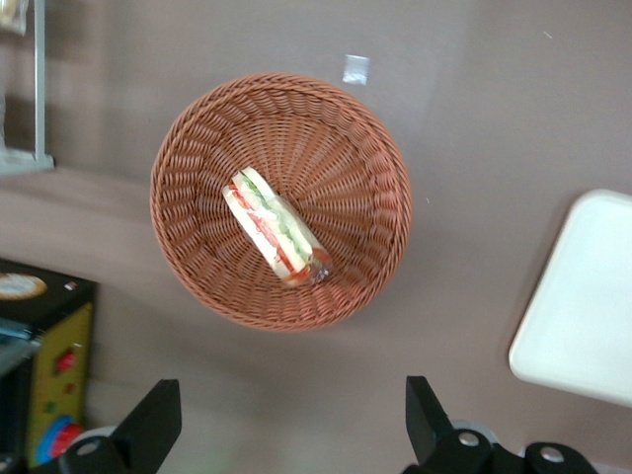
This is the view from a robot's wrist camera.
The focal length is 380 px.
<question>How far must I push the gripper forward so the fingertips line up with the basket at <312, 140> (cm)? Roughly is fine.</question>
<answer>The basket at <312, 140> lies ahead of the gripper tips, along the gripper axis, by 31 cm.</answer>
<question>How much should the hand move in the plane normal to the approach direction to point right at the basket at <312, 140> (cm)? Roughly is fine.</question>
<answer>To line the gripper up with the basket at <312, 140> in its own frame, it should move 1 cm to the right and 12 cm up.</answer>
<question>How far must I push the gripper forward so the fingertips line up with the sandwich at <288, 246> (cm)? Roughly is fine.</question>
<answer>The sandwich at <288, 246> lies ahead of the gripper tips, along the gripper axis, by 22 cm.</answer>
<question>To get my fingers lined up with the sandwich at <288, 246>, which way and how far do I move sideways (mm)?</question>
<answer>Centering the tool tip on the sandwich at <288, 246> calls for a sideways translation of 16 mm to the left.</answer>
